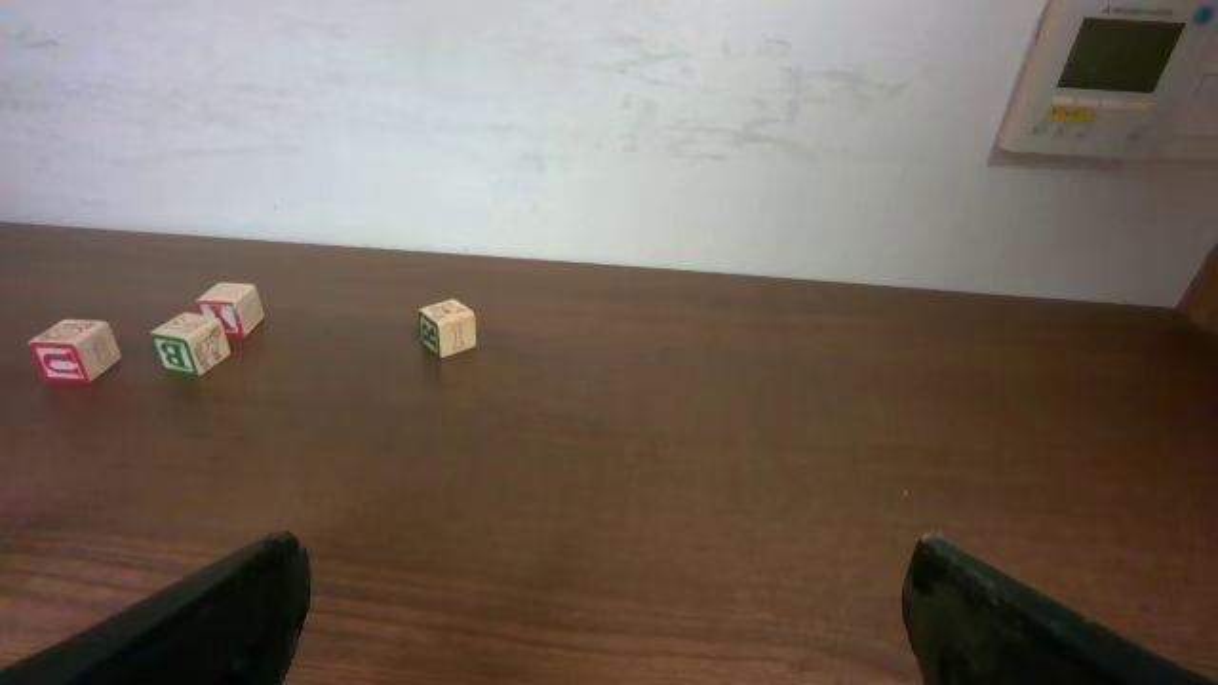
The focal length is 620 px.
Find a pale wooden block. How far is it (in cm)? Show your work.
Position in the image: (446, 316)
Edge pixels: (422, 335), (475, 320)
Size in the image = √((475 − 422)² + (335 − 320)²) = 55 px
True size ≈ 4.1 cm
Distance = focal length × true size ÷ size in the image = 620 × 4.1 ÷ 55 = 46.2 cm
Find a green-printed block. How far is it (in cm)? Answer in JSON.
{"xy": [172, 349], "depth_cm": 41.2}
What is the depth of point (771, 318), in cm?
55.1
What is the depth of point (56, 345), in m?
0.393
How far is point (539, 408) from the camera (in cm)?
41.5
